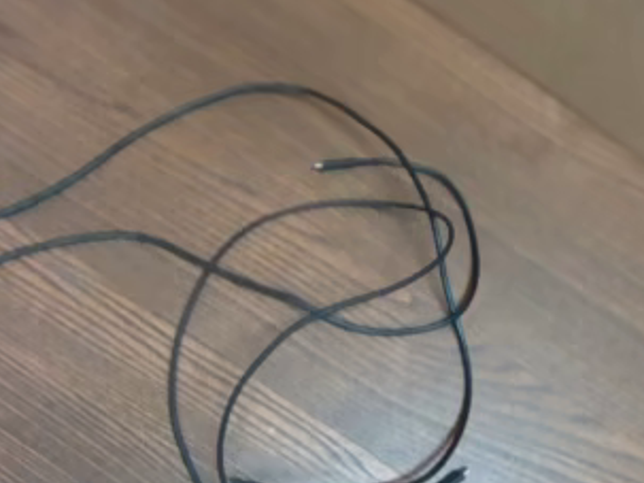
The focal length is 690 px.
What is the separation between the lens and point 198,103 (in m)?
0.587

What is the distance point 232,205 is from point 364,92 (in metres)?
0.157

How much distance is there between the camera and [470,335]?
540 millimetres

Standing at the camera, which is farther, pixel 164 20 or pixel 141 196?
pixel 164 20

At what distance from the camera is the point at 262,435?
0.492m

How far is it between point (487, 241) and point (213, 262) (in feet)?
0.731

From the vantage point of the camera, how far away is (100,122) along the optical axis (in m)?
0.569

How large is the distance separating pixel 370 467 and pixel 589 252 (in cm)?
27.1

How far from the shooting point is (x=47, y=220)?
53.4 cm

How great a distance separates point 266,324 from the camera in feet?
1.717

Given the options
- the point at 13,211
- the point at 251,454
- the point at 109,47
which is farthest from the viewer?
the point at 109,47

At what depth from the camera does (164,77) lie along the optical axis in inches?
23.33

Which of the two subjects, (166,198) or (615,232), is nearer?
(166,198)

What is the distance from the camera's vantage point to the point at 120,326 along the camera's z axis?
0.510 meters

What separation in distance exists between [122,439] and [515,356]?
11.59 inches

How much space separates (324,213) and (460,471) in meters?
0.227

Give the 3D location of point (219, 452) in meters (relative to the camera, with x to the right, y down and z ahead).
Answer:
(-0.068, 0.144, 0.482)

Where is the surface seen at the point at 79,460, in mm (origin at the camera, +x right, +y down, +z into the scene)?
(-154, 143, 473)

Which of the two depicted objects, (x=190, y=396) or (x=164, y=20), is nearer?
(x=190, y=396)

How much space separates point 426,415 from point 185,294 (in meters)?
0.198

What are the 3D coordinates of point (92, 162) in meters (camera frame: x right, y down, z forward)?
(-0.166, -0.057, 0.555)

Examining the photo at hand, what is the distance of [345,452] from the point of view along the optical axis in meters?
0.494

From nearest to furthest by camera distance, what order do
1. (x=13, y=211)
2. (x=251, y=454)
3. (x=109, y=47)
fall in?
(x=251, y=454)
(x=13, y=211)
(x=109, y=47)
